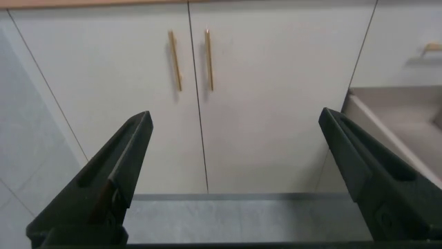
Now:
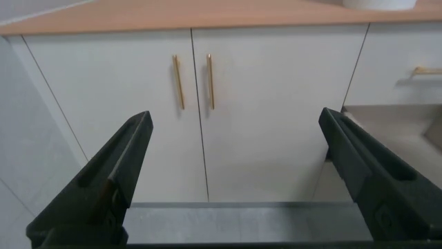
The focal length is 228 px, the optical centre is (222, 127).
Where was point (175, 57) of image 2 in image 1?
[170, 32]
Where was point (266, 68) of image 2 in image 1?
[267, 46]
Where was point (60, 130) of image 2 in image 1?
[52, 116]
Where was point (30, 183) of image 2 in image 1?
[20, 169]
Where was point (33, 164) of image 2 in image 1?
[23, 150]
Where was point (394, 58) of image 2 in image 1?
[404, 34]
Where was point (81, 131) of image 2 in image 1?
[74, 117]
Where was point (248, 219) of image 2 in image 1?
[250, 211]
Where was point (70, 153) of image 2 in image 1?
[64, 140]
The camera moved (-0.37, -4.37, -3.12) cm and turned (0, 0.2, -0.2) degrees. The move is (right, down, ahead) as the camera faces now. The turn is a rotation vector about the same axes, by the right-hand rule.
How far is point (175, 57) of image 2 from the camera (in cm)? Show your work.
Same point in image 1: (170, 32)
Lens distortion: small
Corrected for the turn = (170, 32) rotated by (0, -0.2, 0.2) degrees = (169, 32)
Shift in y = 32 - 57 = -25 px
Pixels from centre = 32 - 127 = -95 px
Depth = (focal length × move down - pixels from centre × move ahead) / shift = (228 × (-4.37) - (-95) × (-3.12)) / (-25) = (-996.36 - 296.4) / (-25) = -1292.76 / (-25) = 51.7 cm
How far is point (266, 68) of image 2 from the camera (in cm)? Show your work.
Same point in image 1: (267, 46)
Lens distortion: small
Corrected for the turn = (267, 46) rotated by (0, -0.2, 0.2) degrees = (266, 46)
Shift in y = 46 - 68 = -22 px
Pixels from centre = 46 - 127 = -81 px
Depth = (focal length × move down - pixels from centre × move ahead) / shift = (228 × (-4.37) - (-81) × (-3.12)) / (-22) = (-996.36 - 252.72) / (-22) = -1249.08 / (-22) = 56.8 cm
